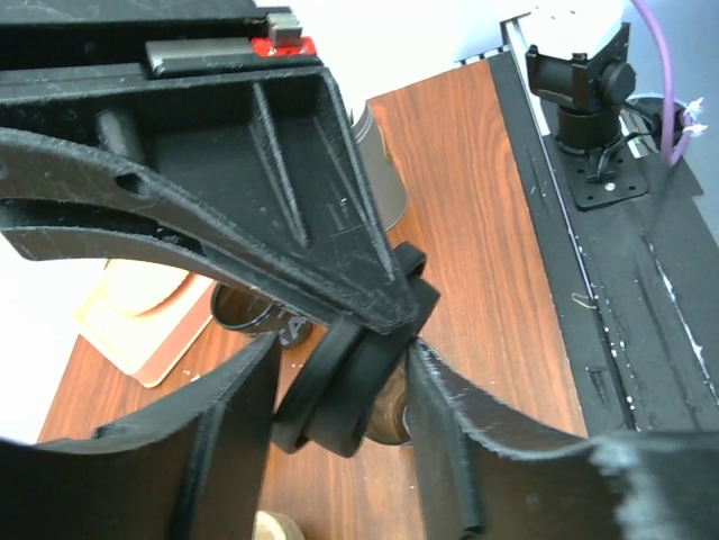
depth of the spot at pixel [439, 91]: 671mm
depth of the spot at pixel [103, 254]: 143mm
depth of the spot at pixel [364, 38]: 712mm
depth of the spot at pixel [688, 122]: 469mm
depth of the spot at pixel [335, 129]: 132mm
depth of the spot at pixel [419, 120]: 654mm
